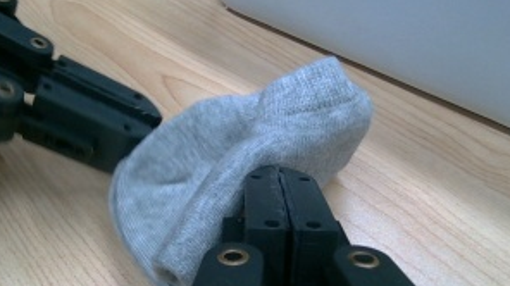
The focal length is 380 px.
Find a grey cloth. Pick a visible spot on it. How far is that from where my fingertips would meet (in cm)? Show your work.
Where the fingertips would meet: at (275, 207), depth ≈ 11.2 cm
Grey cloth: at (293, 126), depth ≈ 9.3 cm
Ahead = object depth − fingertip depth = 9.3 − 11.2 = -1.9 cm
Right of the fingertips ≈ 0.3 cm
Down from the fingertips ≈ -2.1 cm
Total distance = √(ahead² + right² + down²) = √((-1.9)² + 0.3² + (-2.1)²) = 2.8 cm
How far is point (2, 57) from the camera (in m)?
0.125
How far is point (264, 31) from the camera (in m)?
0.214
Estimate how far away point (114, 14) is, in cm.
23.7
